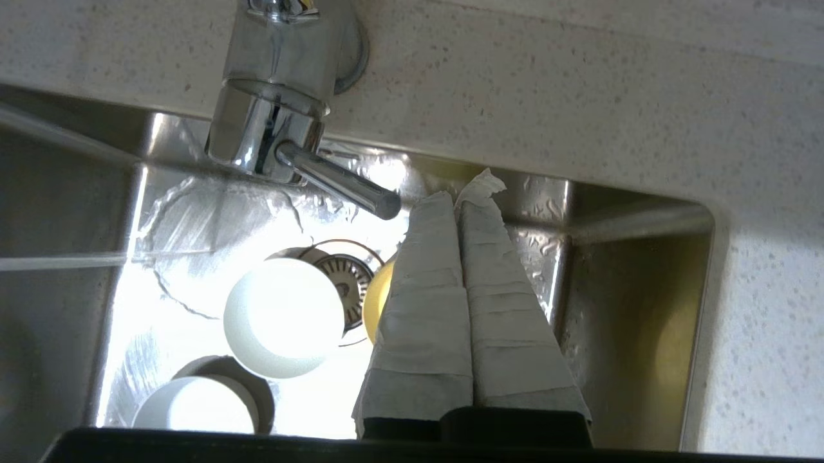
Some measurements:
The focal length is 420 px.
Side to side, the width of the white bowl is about 12 cm.
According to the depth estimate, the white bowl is 44 cm from the camera.
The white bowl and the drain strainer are 8 cm apart.
